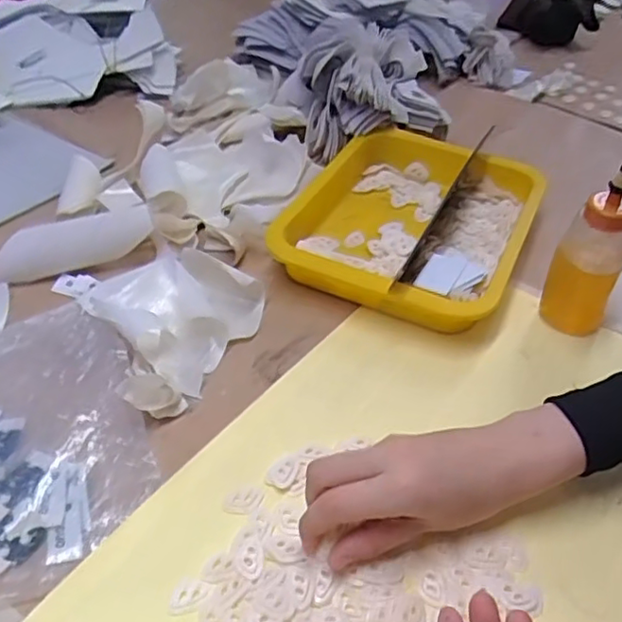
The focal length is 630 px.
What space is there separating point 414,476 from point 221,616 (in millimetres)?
130

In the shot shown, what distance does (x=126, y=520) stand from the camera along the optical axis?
36.1cm

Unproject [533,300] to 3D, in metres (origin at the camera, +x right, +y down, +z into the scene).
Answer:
(0.191, -0.009, 0.536)

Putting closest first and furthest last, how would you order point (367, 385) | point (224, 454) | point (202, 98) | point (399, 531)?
point (399, 531)
point (224, 454)
point (367, 385)
point (202, 98)

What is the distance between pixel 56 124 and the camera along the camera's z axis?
0.738m

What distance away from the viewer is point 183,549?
1.173ft

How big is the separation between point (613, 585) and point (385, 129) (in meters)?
0.471

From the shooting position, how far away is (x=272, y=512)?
0.377 meters

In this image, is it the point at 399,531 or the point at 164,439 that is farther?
the point at 164,439

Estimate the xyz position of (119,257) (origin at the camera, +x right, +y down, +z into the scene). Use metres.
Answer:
(-0.158, -0.042, 0.542)

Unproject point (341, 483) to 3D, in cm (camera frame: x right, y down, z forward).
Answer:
(1.7, 9.4, 33.4)

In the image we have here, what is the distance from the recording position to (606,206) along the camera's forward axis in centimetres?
44.2

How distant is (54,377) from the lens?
434 millimetres

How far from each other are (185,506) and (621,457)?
10.64 inches

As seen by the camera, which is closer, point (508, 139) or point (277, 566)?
point (277, 566)

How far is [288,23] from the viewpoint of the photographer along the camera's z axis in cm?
80.4

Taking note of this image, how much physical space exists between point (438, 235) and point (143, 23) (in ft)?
1.427

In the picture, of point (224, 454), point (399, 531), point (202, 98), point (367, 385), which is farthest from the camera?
point (202, 98)

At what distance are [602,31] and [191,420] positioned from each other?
1.067 m

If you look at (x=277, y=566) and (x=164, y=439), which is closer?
(x=277, y=566)

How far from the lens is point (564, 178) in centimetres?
65.2

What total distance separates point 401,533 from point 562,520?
0.117 metres

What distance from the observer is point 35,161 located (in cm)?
65.6
